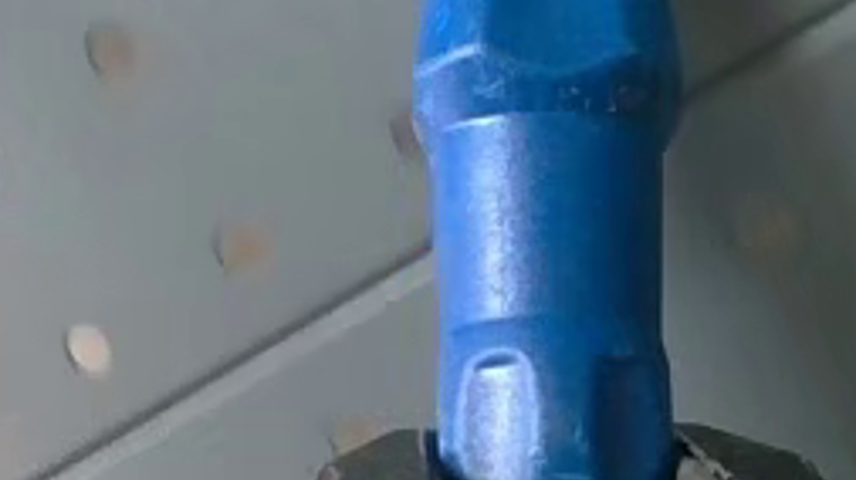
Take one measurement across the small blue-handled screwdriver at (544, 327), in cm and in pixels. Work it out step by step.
Real size ≈ 1.6 cm
Endpoints: (436, 328), (660, 327)
Size in pixels = √((660 − 436)² + (328 − 327)²) = 224 px
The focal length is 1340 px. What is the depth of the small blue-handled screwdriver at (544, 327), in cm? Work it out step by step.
Distance from the camera = focal length × real size / size in pixels = 1340 × 1.6 / 224 = 9.6 cm
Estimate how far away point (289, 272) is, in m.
0.139
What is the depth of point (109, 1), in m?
0.135
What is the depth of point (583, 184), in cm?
9.2
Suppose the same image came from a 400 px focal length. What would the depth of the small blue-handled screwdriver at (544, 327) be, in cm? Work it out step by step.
Distance from the camera = focal length × real size / size in pixels = 400 × 1.6 / 224 = 2.9 cm
